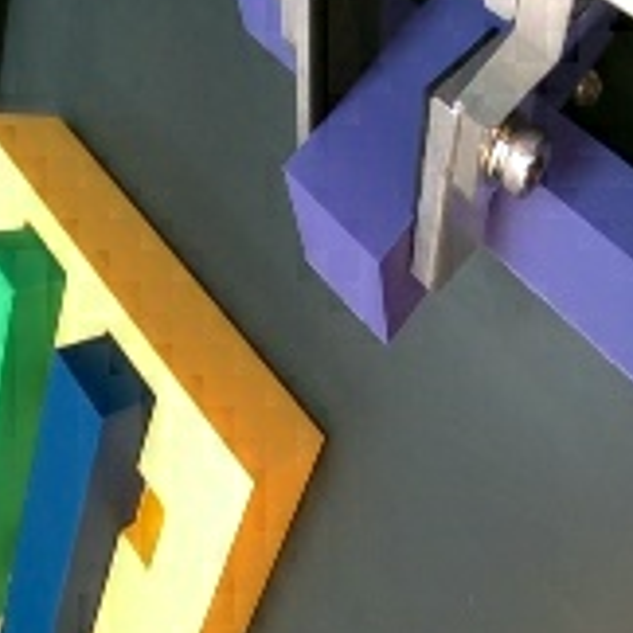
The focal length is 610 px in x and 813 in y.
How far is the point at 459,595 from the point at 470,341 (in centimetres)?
8.4

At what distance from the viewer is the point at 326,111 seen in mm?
159

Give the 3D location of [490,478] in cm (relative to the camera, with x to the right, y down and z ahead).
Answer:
(7.1, 4.9, 24.5)

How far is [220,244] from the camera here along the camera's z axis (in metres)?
0.318

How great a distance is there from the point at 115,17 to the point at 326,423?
0.208 meters

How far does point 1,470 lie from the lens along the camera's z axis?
1.110 ft

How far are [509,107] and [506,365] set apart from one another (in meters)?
0.134

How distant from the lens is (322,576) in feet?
1.000

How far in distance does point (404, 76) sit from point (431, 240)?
1.63 inches

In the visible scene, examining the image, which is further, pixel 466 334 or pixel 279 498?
pixel 279 498

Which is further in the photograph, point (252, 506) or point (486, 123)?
point (252, 506)

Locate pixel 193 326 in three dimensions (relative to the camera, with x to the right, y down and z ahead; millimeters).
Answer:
(-59, 4, 301)

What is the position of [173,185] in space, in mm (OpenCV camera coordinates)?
(-76, -53, 334)

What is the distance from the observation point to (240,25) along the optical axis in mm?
293

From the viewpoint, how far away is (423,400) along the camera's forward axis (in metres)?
0.259

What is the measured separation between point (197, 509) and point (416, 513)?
9.6 centimetres

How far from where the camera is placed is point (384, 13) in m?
0.167

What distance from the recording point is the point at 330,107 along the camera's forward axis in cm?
15.8

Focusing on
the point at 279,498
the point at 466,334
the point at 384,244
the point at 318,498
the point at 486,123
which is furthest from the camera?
the point at 318,498

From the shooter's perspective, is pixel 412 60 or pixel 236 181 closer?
pixel 412 60

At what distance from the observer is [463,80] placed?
0.119 m

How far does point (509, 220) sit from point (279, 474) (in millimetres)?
146

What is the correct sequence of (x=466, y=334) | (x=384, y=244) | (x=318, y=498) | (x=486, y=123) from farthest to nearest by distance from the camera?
(x=318, y=498) > (x=466, y=334) > (x=384, y=244) > (x=486, y=123)
